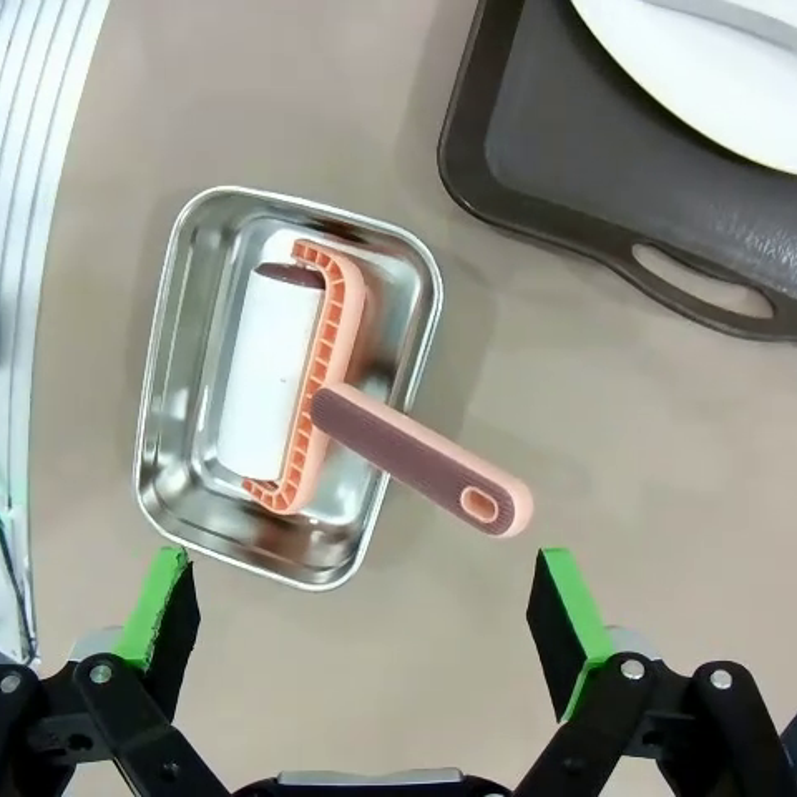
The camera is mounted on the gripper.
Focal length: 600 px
Check whether the width of the handle at pixel [419, 457] is under 5.4 centimetres.
A) Yes
B) No
A) Yes
If you stretched a string from the handle at pixel [419, 457] straight to the tray at pixel [560, 153], how long would it be?
A) 16.6 centimetres
B) 9.7 centimetres
A) 16.6 centimetres
quick check: the handle at pixel [419, 457] or the roller at pixel [289, 399] closer to cam?
A) the handle
B) the roller
A) the handle
